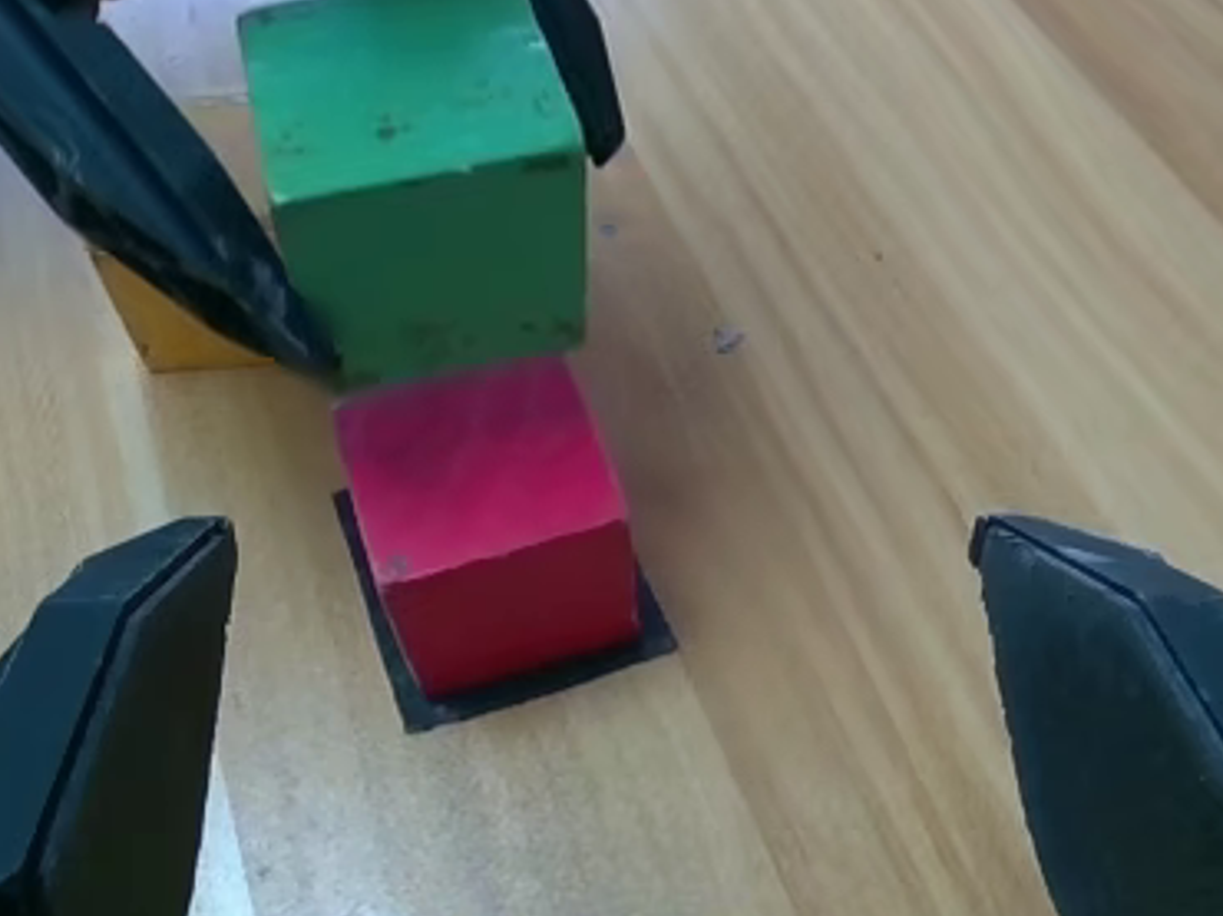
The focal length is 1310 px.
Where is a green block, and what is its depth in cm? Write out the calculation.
Location: (414, 120)
Endpoints: (271, 208), (582, 145)
Size in pixels = sqrt((582 - 271)^2 + (208 - 145)^2) = 317 px
True size ≈ 4.1 cm
Depth = focal length * true size / size in pixels = 1310 * 4.1 / 317 = 16.9 cm
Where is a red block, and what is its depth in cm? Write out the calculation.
Location: (490, 507)
Endpoints: (369, 554), (618, 486)
Size in pixels = sqrt((618 - 369)^2 + (554 - 486)^2) = 258 px
True size ≈ 4.0 cm
Depth = focal length * true size / size in pixels = 1310 * 4.0 / 258 = 20.3 cm
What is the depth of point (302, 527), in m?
0.255
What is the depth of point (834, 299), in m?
0.271
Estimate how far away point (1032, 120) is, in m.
0.291
